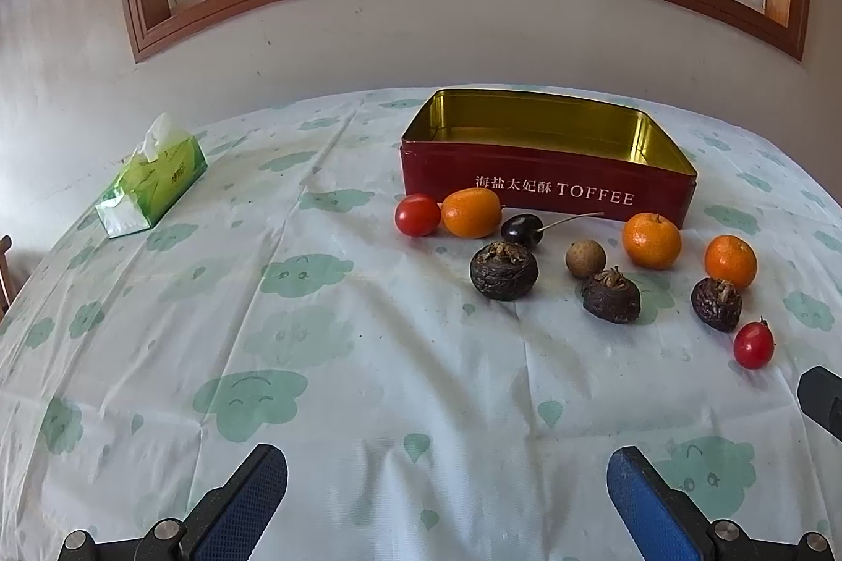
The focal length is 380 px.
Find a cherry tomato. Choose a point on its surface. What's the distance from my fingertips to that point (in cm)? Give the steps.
Where the fingertips would meet: at (447, 435), depth ~ 13.1 cm
Cherry tomato: at (416, 215), depth ~ 24.2 cm
Ahead = object depth - fingertip depth = 24.2 - 13.1 = 11.1 cm
Right of the fingertips ~ -2.0 cm
Down from the fingertips ~ -11.5 cm
Distance = sqrt(ahead**2 + right**2 + down**2) = sqrt(11.1**2 + (-2.0)**2 + (-11.5)**2) = 16.1 cm
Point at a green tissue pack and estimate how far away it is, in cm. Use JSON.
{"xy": [153, 183], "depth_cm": 29.7}
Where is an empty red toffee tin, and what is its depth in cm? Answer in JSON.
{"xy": [546, 190], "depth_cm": 26.3}
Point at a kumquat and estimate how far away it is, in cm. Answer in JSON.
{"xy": [472, 213], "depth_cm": 23.3}
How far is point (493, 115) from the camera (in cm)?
36.2
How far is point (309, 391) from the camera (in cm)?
18.2
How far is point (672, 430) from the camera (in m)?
0.160
